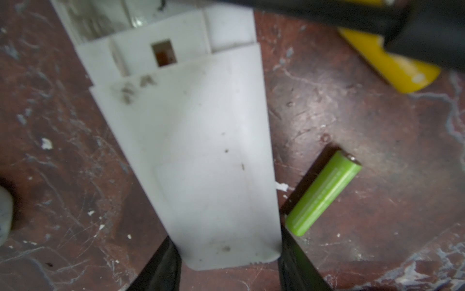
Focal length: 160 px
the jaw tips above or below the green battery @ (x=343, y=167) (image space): below
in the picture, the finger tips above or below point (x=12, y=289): above
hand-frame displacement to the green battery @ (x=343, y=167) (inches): right: 1.8, then up: 2.0, then back: 0.3
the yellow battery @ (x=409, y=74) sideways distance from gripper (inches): right: 2.2
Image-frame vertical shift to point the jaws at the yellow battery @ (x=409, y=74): up
